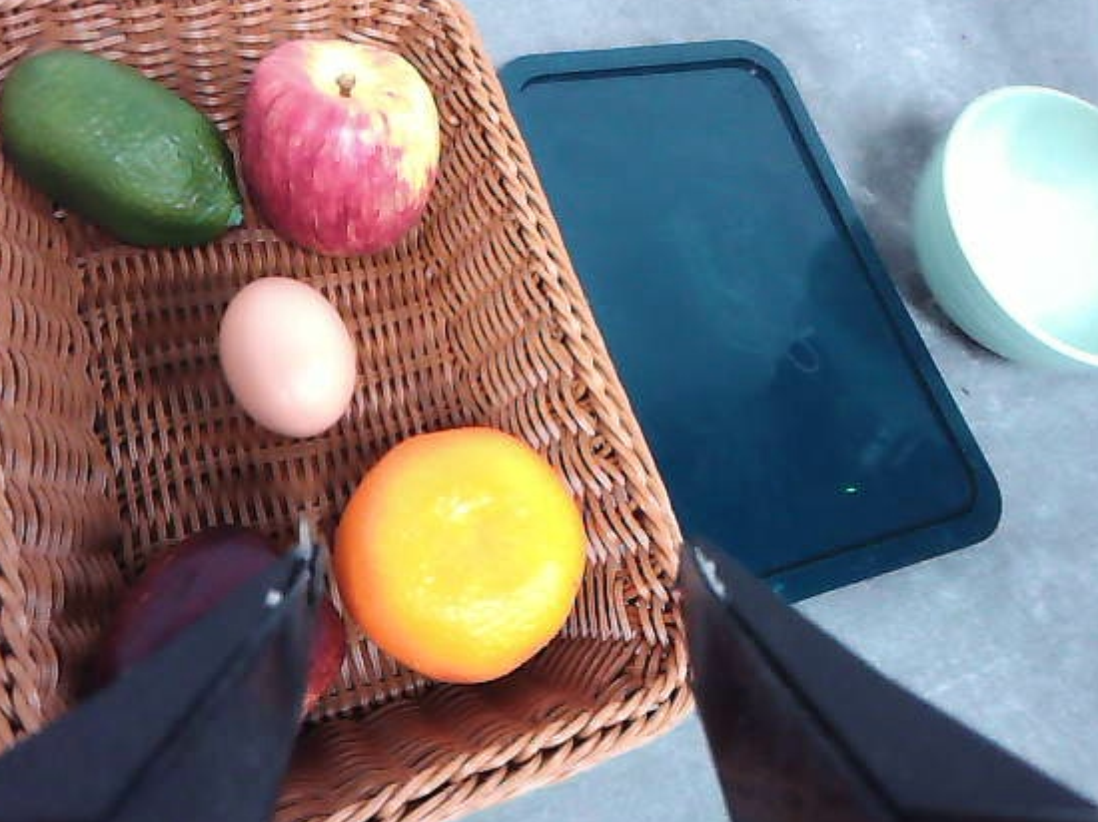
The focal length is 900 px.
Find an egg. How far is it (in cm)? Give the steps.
Pixel: (286, 342)
Edge pixels: (287, 280), (287, 435)
Apparent span = 435 - 280 = 155 px
True span ≈ 5.3 cm
Depth = focal length * true span / apparent span = 900 * 5.3 / 155 = 30.8 cm
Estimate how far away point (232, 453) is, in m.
0.32
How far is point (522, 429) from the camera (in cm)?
32.9
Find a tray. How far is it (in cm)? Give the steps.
Pixel: (813, 443)
Edge pixels: (648, 48), (868, 574)
Apparent span = sqrt((868 - 648)^2 + (574 - 48)^2) = 570 px
True span ≈ 27.1 cm
Depth = focal length * true span / apparent span = 900 * 27.1 / 570 = 42.8 cm
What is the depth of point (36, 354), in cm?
28.8
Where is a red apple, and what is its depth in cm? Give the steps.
Pixel: (338, 144)
Edge pixels: (319, 249), (358, 43)
Apparent span = sqrt((358 - 319)^2 + (249 - 43)^2) = 210 px
True span ≈ 7.5 cm
Depth = focal length * true span / apparent span = 900 * 7.5 / 210 = 32.1 cm
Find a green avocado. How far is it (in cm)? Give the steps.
Pixel: (98, 134)
Edge pixels: (84, 216), (160, 87)
Apparent span = sqrt((160 - 84)^2 + (216 - 87)^2) = 150 px
True span ≈ 5.1 cm
Depth = focal length * true span / apparent span = 900 * 5.1 / 150 = 30.6 cm
